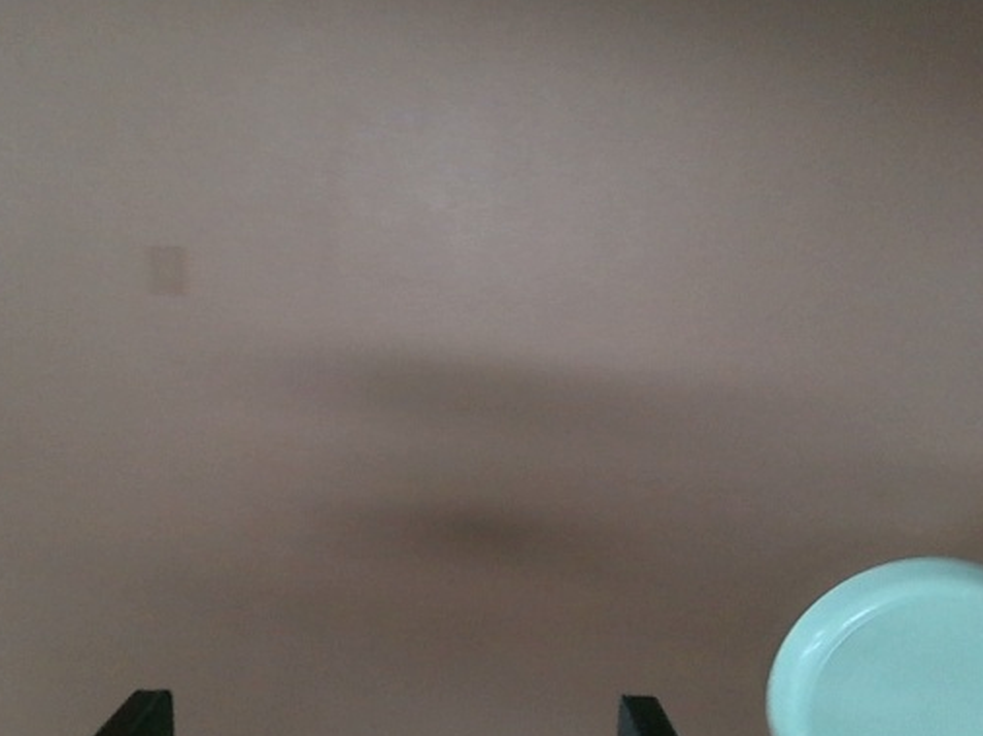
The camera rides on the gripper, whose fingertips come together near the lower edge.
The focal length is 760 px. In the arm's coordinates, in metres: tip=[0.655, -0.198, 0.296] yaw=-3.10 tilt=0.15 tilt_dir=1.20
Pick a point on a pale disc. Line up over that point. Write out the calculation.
Pale disc: at (914, 717)
Going straight down, the gripper lands at: (458, 413)
Error right in the picture: about 0.282 m
Error up in the picture: about -0.190 m
Picture right, in the arm's axes = (cos(yaw), sin(yaw)) = (cos(-3.10), sin(-3.10)) = (-0.999, -0.042)
Picture up, in the arm's axes = (-sin(yaw), cos(yaw)) = (0.042, -0.999)
Move = error right * picture right + error up * picture up = 0.282 * (-0.999, -0.042) + (-0.190) * (0.042, -0.999) = (-0.290, 0.178) m
Goal = tip + move = (0.655, -0.198) + (-0.290, 0.178) = (0.365, -0.020) m
Length of the move = sqrt((-0.290)^2 + 0.178^2) = 0.340 m
Already lined up (within 0.02 m)? 0.340 >= 0.02, so no
